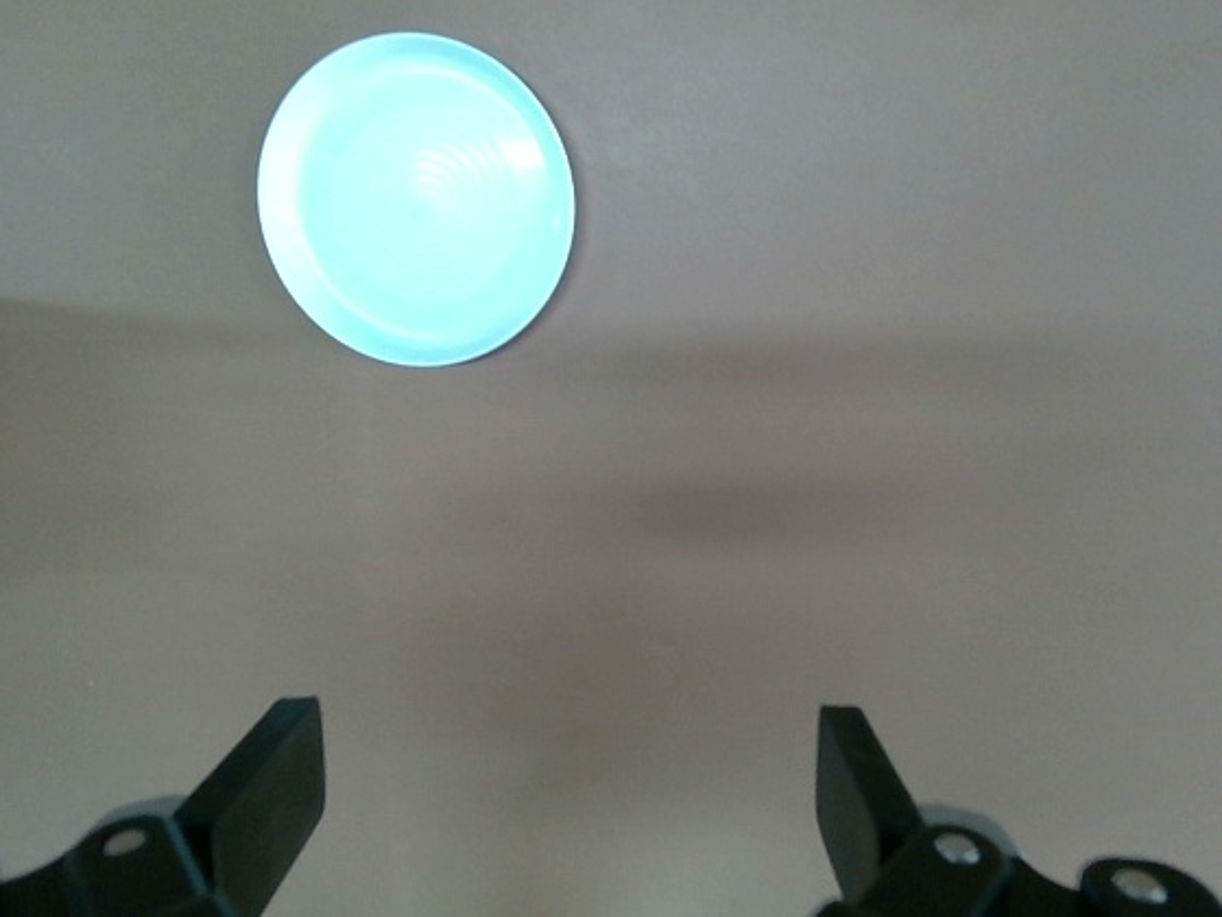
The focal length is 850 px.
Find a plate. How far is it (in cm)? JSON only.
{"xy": [413, 186], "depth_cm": 49.1}
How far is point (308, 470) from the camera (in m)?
0.543
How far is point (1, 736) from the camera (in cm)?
61.3
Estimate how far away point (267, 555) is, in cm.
55.9
